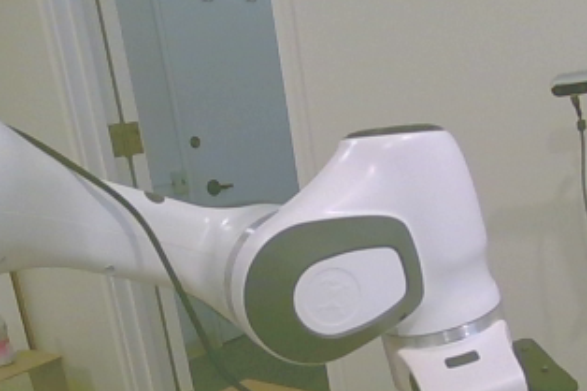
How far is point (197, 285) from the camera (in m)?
0.52
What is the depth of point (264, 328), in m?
0.43
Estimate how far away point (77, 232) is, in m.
0.47
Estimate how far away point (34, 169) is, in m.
0.41
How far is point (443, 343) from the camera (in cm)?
47.3
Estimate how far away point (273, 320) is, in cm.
42.2
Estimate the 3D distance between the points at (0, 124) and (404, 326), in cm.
26.0
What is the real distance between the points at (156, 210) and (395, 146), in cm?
17.2
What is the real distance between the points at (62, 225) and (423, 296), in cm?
22.8
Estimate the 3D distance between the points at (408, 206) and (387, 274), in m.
0.05
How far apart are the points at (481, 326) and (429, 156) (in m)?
0.11
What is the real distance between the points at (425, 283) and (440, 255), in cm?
2.0
